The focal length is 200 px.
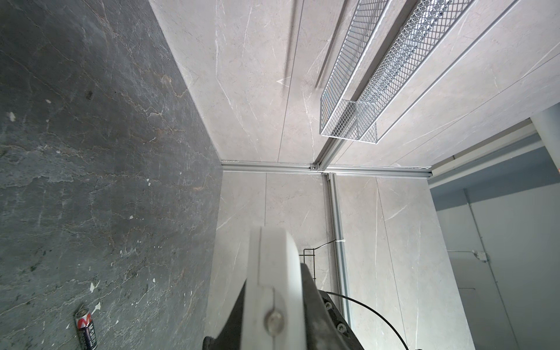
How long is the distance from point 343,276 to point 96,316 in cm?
71.4

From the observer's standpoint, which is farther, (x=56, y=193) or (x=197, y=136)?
(x=197, y=136)

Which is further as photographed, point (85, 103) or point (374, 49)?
point (374, 49)

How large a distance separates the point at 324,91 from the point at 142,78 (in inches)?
13.39

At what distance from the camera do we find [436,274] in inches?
30.86

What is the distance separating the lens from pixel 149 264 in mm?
297

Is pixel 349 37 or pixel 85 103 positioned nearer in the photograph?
pixel 85 103

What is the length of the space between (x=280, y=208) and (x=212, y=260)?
12.49 inches

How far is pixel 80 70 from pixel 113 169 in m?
0.10

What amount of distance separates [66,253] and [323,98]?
45.5cm

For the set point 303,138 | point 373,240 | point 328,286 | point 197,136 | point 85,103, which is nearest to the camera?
point 85,103

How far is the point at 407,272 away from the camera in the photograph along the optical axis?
779 mm

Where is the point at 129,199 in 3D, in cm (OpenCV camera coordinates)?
(-19.1, 3.9, 24.8)

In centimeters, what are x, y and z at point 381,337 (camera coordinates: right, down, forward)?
(35.8, 56.5, 69.0)

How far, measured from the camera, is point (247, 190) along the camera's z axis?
0.84 metres

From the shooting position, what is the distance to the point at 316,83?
1.493 ft

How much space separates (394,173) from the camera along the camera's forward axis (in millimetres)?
913

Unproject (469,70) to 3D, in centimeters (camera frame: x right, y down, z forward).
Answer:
(40.3, -18.9, 41.4)

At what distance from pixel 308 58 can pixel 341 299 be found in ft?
2.43

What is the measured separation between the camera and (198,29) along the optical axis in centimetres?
34.0

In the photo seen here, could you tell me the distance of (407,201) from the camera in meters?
0.89

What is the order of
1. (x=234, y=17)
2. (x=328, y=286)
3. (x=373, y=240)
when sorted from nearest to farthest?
(x=234, y=17) < (x=328, y=286) < (x=373, y=240)

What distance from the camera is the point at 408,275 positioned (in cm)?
77.6
